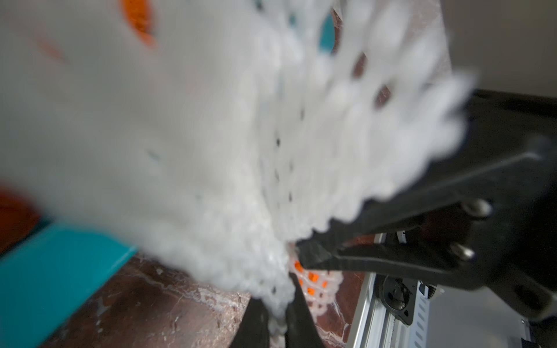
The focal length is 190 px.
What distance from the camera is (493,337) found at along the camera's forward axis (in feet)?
1.220

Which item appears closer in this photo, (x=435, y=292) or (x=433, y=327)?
(x=433, y=327)

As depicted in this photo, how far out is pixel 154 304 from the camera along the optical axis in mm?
129

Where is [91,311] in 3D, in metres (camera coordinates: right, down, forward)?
(-0.109, 0.076, 0.114)

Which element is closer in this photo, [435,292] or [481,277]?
[481,277]

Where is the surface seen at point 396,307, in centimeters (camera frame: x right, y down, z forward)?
(14.5, 15.3, 23.7)

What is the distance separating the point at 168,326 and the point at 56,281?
119mm

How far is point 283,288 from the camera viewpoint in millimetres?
73

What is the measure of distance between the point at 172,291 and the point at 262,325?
0.338ft

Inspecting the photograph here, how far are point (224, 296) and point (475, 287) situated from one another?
0.150 m

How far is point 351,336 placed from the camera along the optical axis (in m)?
0.205

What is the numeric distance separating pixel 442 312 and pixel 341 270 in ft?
1.157

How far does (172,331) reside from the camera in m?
0.131

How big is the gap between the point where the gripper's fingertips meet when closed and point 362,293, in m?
0.185

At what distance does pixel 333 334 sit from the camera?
19.5 centimetres

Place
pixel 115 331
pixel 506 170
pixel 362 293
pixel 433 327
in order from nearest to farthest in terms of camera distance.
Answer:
1. pixel 506 170
2. pixel 115 331
3. pixel 362 293
4. pixel 433 327

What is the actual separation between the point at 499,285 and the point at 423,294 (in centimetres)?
27.1

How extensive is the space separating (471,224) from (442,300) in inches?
13.92

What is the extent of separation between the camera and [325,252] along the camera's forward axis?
0.079 m

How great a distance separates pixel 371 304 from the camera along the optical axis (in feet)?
0.760

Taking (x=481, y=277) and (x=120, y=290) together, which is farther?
(x=120, y=290)

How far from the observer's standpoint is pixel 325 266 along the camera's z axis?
0.276ft

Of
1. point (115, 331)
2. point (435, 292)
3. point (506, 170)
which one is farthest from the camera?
point (435, 292)

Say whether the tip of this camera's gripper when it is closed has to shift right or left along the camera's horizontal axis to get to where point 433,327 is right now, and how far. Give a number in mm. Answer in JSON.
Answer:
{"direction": "right", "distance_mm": 224}

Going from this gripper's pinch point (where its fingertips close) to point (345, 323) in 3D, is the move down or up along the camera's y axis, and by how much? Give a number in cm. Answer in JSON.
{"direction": "down", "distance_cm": 9.8}

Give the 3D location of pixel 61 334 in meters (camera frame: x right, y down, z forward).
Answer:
(-0.118, 0.082, 0.106)

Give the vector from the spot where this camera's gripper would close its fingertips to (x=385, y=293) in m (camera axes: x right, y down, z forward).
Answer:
(0.130, 0.085, 0.139)
